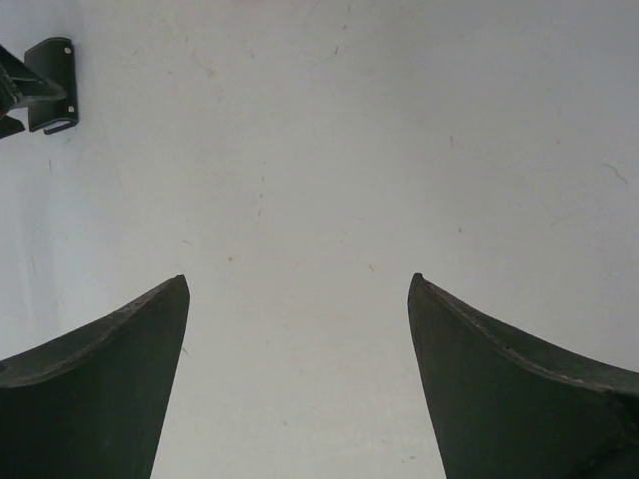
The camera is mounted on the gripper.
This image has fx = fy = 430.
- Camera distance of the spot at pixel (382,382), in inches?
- about 13.9 inches
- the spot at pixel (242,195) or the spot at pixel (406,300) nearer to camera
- the spot at pixel (406,300)
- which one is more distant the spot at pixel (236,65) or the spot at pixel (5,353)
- the spot at pixel (5,353)
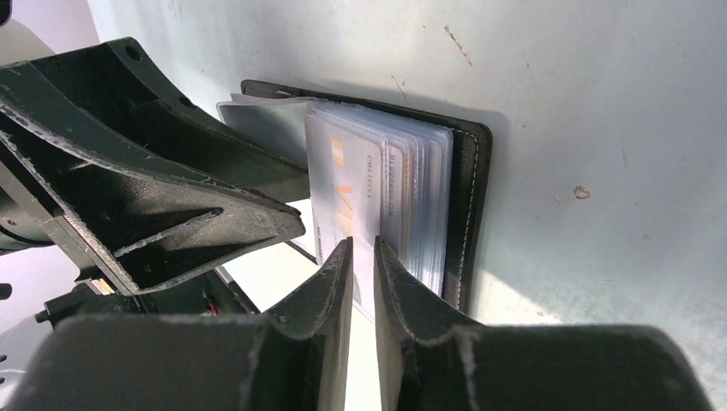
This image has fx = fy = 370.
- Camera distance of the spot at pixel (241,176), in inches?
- about 7.4 inches
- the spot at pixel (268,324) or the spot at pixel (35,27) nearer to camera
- the spot at pixel (268,324)
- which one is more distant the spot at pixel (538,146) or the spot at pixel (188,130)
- the spot at pixel (188,130)
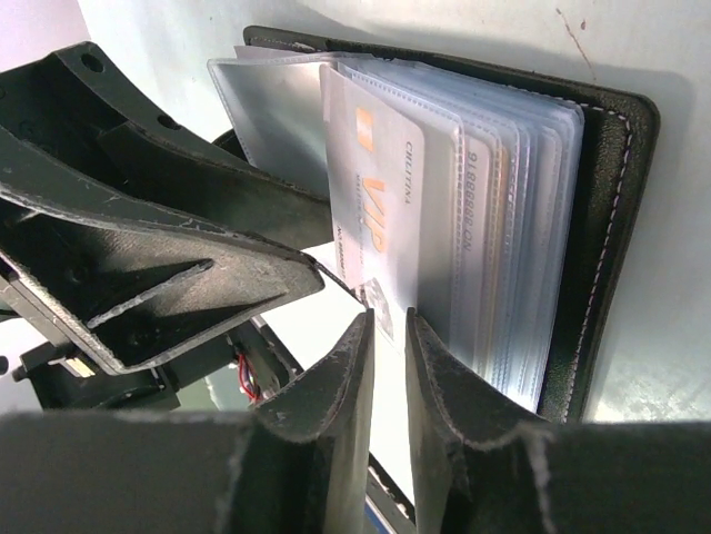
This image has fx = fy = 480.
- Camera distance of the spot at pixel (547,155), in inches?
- about 3.5 inches
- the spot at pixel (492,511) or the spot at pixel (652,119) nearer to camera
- the spot at pixel (492,511)
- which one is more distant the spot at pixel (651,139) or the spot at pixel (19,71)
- the spot at pixel (19,71)
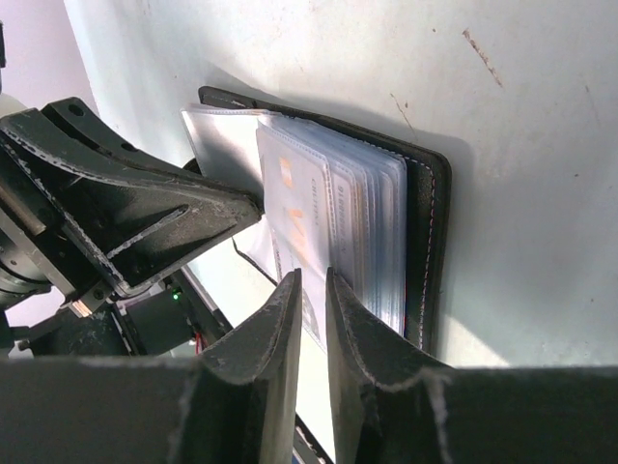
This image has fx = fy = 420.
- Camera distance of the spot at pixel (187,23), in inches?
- about 8.5 inches
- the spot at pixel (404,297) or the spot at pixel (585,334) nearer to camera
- the spot at pixel (585,334)
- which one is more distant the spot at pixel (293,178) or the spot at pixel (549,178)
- the spot at pixel (293,178)
